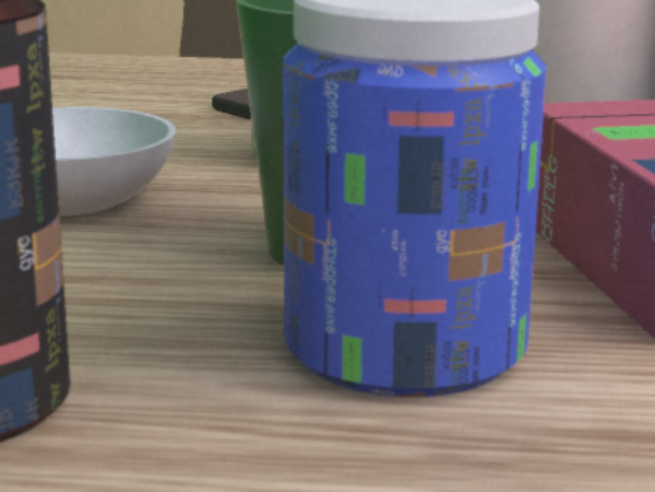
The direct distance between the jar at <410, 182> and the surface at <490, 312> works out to 2 inches.
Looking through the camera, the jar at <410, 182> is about 14 inches away.
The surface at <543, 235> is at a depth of 21 inches.
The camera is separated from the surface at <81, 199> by 21 inches.
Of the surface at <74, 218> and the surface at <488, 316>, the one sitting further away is the surface at <74, 218>.
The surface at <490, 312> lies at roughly 15 inches from the camera.
